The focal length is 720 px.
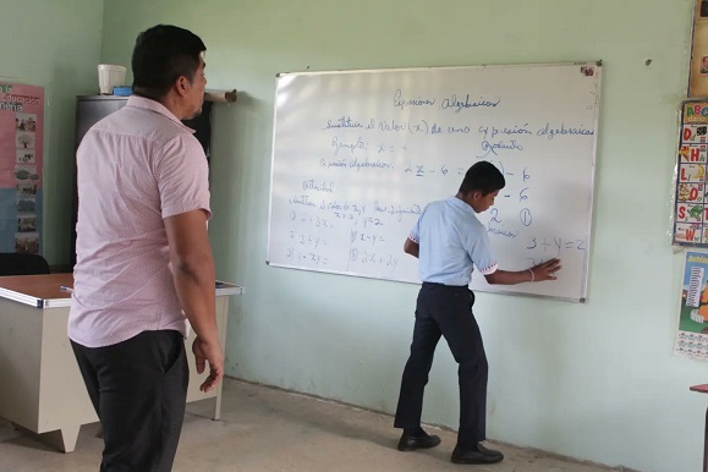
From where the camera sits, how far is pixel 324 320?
437 cm

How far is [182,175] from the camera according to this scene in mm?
1635

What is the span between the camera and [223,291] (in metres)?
3.66

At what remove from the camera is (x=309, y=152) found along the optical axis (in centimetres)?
440

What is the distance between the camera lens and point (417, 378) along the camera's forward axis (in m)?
3.62

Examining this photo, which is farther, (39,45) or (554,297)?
(39,45)

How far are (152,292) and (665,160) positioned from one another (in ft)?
8.52

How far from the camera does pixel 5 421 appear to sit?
3669mm

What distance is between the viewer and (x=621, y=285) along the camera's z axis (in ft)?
11.3

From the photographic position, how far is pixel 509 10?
3.72 metres

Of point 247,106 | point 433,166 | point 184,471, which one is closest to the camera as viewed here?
point 184,471

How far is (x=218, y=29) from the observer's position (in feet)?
15.8

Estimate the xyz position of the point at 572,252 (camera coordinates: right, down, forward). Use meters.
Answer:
(1.08, 0.08, 3.55)

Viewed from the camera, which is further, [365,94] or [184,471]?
[365,94]

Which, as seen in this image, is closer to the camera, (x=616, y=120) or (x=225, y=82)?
(x=616, y=120)

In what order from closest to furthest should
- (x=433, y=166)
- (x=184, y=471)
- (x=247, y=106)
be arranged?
(x=184, y=471) → (x=433, y=166) → (x=247, y=106)

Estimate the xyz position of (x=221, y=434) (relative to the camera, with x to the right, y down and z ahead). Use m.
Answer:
(-0.68, 1.02, 3.68)

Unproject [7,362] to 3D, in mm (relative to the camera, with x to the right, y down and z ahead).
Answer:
(-1564, 572, 3246)

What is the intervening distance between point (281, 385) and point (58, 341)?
171cm

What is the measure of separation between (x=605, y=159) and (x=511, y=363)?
1.14 meters

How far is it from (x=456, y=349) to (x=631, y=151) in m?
1.26

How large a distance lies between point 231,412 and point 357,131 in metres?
1.77

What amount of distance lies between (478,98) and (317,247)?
131 centimetres
